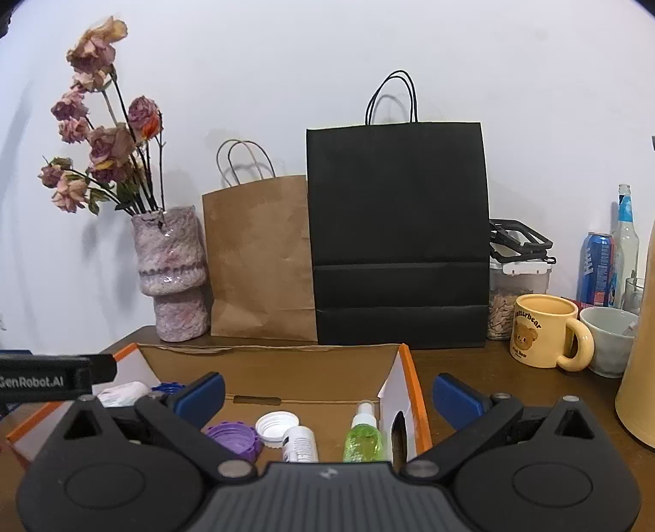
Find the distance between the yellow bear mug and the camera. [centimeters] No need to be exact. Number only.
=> 33
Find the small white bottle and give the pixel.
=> x=301, y=447
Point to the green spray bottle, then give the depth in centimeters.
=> x=363, y=434, 23 centimetres
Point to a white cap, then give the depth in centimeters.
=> x=278, y=424, 27 centimetres
